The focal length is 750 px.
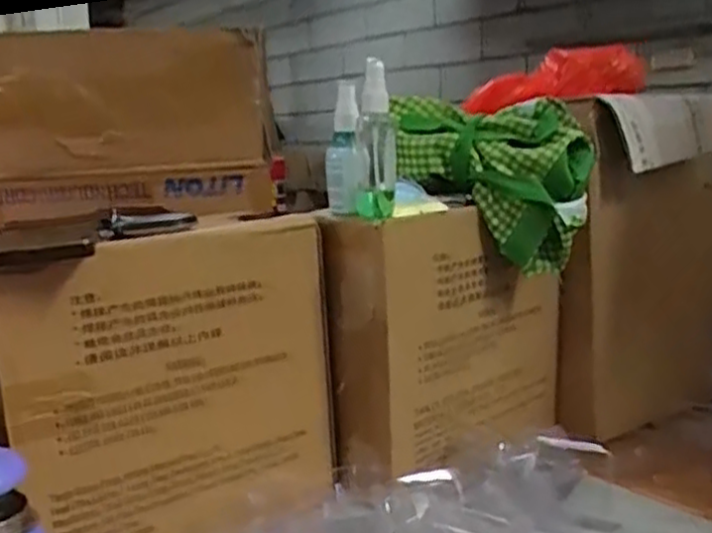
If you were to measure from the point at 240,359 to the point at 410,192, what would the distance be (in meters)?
0.229

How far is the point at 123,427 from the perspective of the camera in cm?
62.0

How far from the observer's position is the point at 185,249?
0.642m

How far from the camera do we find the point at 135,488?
2.048ft

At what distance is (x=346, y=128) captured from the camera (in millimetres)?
711

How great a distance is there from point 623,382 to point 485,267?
25.8cm

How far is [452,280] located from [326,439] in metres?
0.196

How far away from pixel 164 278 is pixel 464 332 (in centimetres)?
30.1

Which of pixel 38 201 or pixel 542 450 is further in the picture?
pixel 38 201

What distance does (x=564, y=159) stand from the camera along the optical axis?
71.2 centimetres

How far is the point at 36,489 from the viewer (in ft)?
1.906

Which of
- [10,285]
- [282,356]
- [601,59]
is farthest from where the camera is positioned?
[601,59]

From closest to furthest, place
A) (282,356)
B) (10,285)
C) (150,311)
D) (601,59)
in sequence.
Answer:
1. (10,285)
2. (150,311)
3. (282,356)
4. (601,59)

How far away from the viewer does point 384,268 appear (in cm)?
66.8

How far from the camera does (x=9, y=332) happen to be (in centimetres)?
58.1

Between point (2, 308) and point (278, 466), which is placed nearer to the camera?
point (2, 308)

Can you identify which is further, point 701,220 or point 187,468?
point 701,220

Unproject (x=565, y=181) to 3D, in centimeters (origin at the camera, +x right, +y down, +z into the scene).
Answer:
(19.7, -8.0, 70.8)

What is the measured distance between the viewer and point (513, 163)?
0.731 m

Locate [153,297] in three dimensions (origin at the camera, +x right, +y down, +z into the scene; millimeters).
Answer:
(-167, 26, 620)

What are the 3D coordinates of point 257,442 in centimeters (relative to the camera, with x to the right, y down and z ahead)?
(-9.0, 16.1, 68.8)

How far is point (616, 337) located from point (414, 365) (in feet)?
0.985

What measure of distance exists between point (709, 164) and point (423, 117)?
39.2cm
